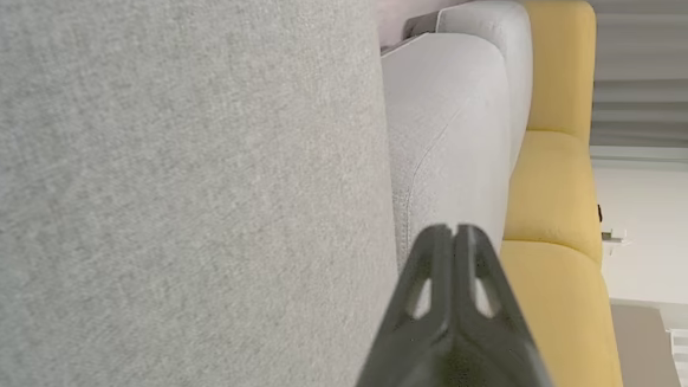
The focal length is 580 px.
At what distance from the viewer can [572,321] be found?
1319 mm

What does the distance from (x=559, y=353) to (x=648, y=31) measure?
2729 mm

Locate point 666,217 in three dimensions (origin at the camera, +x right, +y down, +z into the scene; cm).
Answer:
(147.9, 10.9, 245.5)

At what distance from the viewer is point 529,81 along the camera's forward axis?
2207 mm

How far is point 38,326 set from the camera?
13.4cm

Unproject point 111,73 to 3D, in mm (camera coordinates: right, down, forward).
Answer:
(-54, -28, 148)

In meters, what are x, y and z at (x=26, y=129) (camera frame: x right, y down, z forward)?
(-0.064, -0.013, 0.129)

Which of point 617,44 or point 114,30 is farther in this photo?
point 617,44

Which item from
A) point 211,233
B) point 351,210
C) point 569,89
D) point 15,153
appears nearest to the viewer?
point 15,153

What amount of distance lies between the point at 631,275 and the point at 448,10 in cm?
118.3

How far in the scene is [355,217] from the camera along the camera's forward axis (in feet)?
1.009

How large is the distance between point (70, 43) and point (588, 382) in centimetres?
120.4

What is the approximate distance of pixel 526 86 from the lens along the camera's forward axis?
7.300 ft

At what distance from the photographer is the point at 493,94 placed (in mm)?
1201

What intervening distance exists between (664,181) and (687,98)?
2.508 feet

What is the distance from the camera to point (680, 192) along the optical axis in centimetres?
270.3

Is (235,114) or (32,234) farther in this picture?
(235,114)

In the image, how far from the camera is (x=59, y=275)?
5.41 inches

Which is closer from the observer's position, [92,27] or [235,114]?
[92,27]

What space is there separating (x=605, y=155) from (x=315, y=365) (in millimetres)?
3471

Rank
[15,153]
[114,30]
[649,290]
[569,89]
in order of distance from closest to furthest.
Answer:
[15,153] < [114,30] < [649,290] < [569,89]

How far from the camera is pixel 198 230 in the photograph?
0.181m

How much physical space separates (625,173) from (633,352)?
166.4 cm
